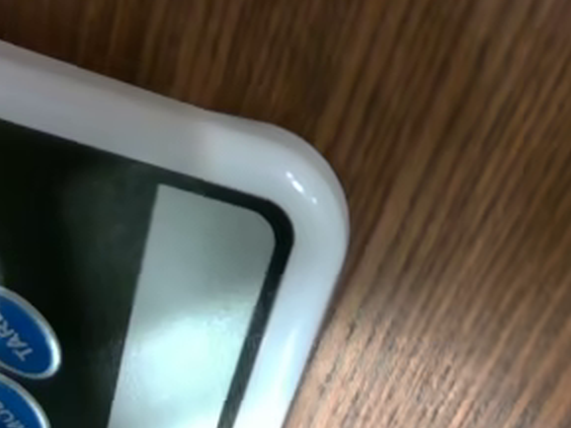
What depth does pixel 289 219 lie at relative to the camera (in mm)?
75

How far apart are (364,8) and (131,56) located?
31 millimetres

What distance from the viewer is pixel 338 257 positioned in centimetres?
7.9

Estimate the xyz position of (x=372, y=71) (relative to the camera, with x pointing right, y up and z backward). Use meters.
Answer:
(0.011, 0.018, -0.082)

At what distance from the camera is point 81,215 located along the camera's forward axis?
0.08m

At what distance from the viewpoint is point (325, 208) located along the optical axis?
75 millimetres

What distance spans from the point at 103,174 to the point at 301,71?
2.8 centimetres

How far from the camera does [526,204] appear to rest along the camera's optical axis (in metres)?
0.08

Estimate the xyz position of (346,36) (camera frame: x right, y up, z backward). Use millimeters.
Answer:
(8, 22, -81)

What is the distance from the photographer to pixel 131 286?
0.263 feet

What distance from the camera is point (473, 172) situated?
83 millimetres

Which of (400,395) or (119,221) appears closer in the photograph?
(119,221)

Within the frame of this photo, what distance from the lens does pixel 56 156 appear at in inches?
2.94

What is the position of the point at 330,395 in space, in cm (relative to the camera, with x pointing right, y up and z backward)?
(0.7, -2.9, -10.0)

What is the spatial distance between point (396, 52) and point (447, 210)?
0.072ft

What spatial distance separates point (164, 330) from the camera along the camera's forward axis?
0.08 m

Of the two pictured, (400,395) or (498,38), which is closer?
(498,38)

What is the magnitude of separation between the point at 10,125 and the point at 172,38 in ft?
0.08

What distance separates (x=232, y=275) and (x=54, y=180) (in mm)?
23
